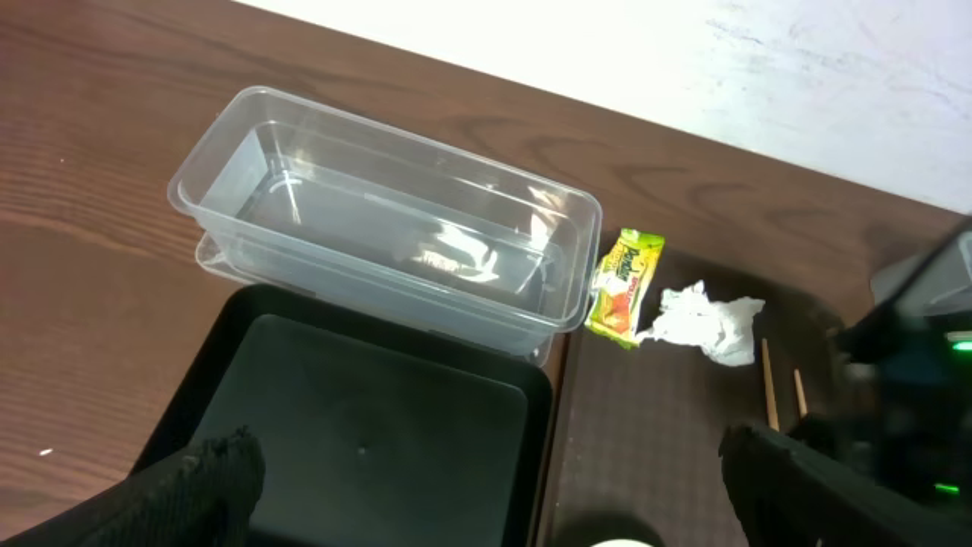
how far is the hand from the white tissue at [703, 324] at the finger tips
From the end effector fingertips to the white tissue at [703, 324] it is 0.439m.
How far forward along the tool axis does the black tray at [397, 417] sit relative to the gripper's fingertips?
The approach-axis offset between the TCP and the black tray at [397, 417] is 0.239m.
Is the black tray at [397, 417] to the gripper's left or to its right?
With the gripper as reference, the black tray at [397, 417] sits to the left.
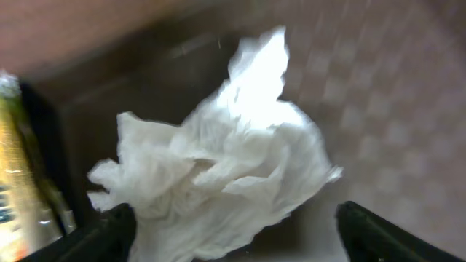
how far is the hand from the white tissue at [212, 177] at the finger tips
From the end effector fingertips to the white tissue at [212, 177] it is 0.020m.
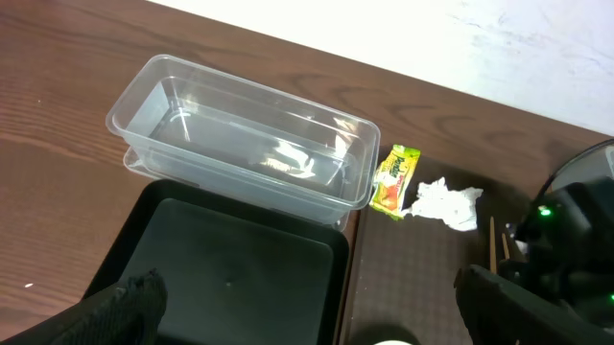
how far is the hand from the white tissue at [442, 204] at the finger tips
From the end effector fingertips to the white tissue at [442, 204] it is 0.437m.
